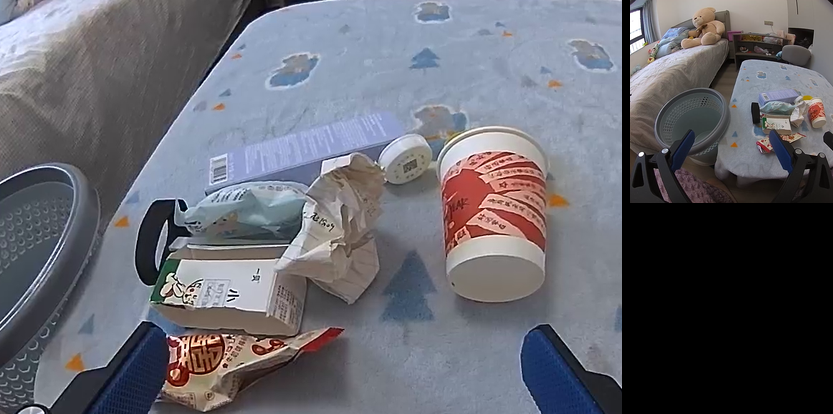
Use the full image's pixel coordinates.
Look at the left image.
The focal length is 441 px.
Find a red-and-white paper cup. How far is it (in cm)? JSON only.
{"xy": [494, 212], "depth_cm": 21.5}
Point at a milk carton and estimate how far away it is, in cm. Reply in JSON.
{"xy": [231, 291], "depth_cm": 24.2}
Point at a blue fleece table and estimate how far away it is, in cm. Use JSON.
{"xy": [597, 126], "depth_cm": 34.3}
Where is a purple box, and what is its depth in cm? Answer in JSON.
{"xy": [303, 151], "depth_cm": 31.6}
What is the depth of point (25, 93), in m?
0.609
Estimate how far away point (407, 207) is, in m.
0.306
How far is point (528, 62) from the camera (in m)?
0.436
